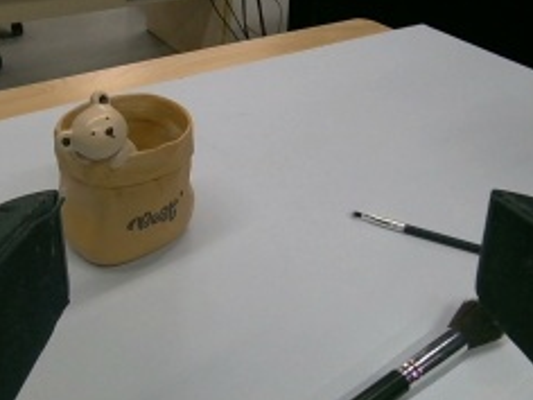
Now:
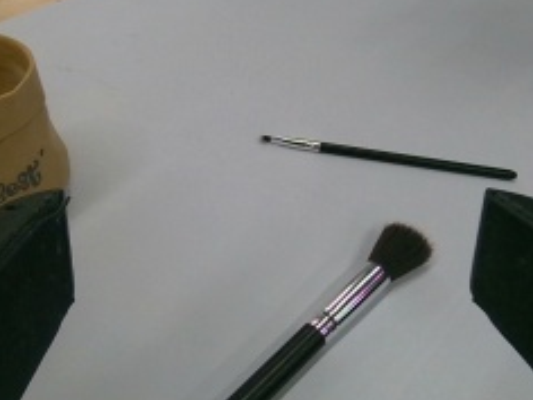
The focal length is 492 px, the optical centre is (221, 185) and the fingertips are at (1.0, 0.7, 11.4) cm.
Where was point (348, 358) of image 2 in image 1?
out of view
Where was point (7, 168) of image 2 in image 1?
[157, 200]
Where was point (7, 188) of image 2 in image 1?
[152, 217]
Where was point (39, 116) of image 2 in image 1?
[187, 164]
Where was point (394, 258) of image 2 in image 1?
[472, 328]
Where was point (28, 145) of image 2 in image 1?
[174, 186]
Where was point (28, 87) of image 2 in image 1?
[187, 139]
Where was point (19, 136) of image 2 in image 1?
[171, 177]
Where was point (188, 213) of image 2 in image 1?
[288, 265]
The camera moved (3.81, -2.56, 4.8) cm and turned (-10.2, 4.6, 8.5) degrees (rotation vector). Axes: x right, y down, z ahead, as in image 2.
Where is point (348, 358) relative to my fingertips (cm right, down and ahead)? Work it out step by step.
Match in image 1: out of view, so can't triangulate
Depth by eye ≈ 21.2 cm
Right of the camera = (x − centre x) × depth ÷ focal length = (348 − 221) × 21.2 ÷ 492 = 5.5 cm
Down from the camera = (y − centre y) × depth ÷ focal length = (358 − 185) × 21.2 ÷ 492 = 7.5 cm
Offset = (right, down, depth) − fingertips = (5.5, 7.5, 21.2) − (1.0, 0.7, 11.4) = (4.5, 6.8, 9.8) cm
Would the fingertips close on that exact spot? no
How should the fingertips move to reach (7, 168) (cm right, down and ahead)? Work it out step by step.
Match in image 1: (157, 200)
Lens distortion: small
Without the rotation = (157, 200) rotated by (10.2, -4.6, -8.5) degrees = (112, 124)
Parallax in x = 112 − 7 = 105 px
Pixels from centre = 112 − 221 = -109 px
Depth = (focal length × move right − pixels from centre × move ahead) ÷ parallax = (492 × 3.81 − (-109) × 4.8) ÷ 105 = (1874.52 − (-523.2)) ÷ 105 = 2397.72 ÷ 105 = 22.8 cm
Right of the camera = (x − centre x) × depth ÷ focal length = (7 − 221) × 22.8 ÷ 492 = -9.9 cm
Down from the camera = (y − centre y) × depth ÷ focal length = (168 − 185) × 22.8 ÷ 492 = -0.8 cm
Offset = (right, down, depth) − fingertips = (-9.9, -0.8, 22.8) − (1.0, 0.7, 11.4) = (-10.9, -1.5, 11.4) cm
Would the fingertips close on that exact spot? no
